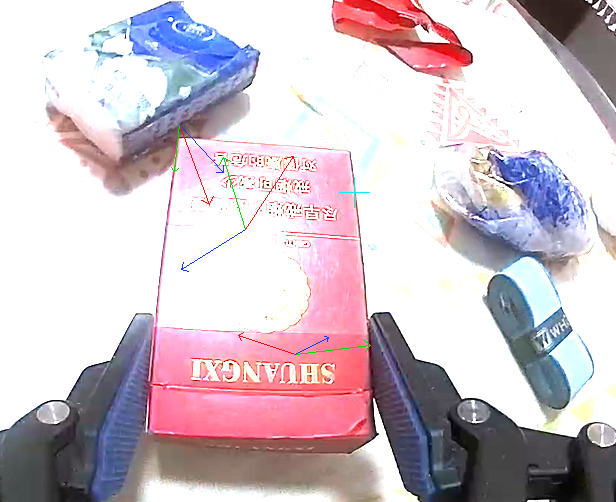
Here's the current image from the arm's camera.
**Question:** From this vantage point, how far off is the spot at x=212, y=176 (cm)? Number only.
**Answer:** 12.8

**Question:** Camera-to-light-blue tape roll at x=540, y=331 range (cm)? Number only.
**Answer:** 16.3

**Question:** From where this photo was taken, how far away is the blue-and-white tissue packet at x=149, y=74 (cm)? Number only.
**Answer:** 14.3

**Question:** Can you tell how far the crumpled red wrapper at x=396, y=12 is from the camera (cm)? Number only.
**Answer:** 24.7

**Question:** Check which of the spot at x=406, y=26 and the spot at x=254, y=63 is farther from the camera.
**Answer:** spot at x=406, y=26

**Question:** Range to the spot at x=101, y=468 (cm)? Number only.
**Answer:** 6.7

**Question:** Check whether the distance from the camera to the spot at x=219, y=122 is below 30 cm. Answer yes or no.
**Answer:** yes

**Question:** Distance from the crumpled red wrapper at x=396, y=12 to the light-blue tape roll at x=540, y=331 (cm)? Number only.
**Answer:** 19.9

